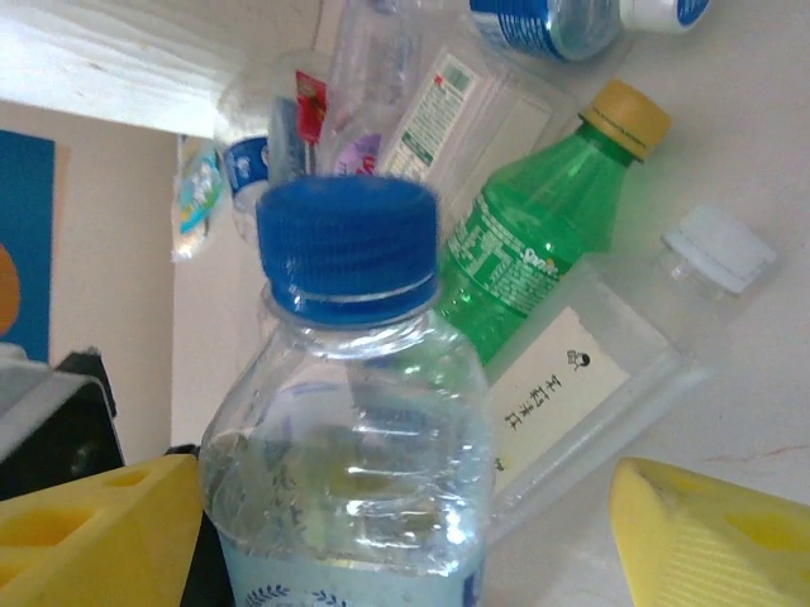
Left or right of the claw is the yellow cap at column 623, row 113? right
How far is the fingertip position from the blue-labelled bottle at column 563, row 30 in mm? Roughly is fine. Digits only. 193
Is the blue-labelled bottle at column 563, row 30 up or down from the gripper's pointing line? up
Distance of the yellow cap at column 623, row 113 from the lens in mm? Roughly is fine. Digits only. 182
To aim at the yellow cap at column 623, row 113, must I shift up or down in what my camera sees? up
